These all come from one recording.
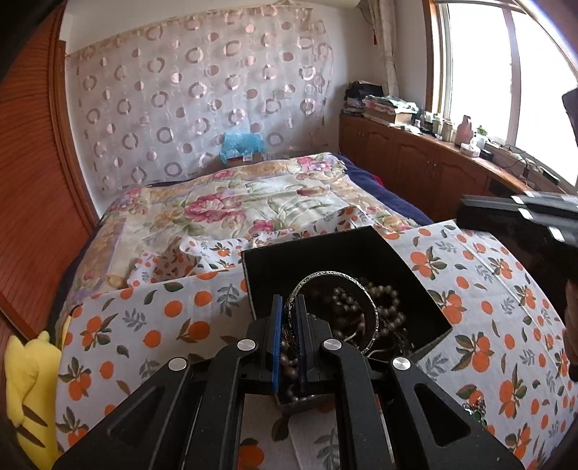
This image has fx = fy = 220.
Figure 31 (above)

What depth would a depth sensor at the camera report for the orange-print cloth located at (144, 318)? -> 19.1 centimetres
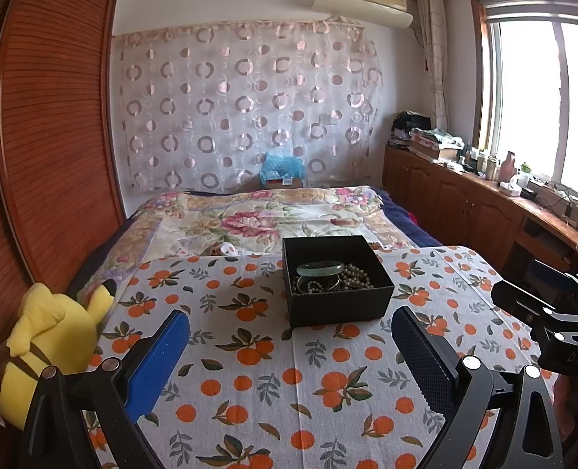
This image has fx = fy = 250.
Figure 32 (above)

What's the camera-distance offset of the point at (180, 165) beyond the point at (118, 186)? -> 82.6 centimetres
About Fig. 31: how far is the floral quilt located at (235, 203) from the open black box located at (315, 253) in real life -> 81.4 centimetres
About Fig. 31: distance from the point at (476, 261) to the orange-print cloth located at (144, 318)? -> 43.2 centimetres
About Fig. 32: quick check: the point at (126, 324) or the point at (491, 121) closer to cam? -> The point at (126, 324)
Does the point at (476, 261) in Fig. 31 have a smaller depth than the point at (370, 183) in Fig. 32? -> Yes
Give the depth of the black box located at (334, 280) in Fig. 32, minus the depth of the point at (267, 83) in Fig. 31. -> -114.7 centimetres
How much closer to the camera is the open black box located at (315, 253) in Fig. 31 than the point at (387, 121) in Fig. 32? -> 185.7 centimetres
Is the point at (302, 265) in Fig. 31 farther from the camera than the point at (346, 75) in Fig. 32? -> No
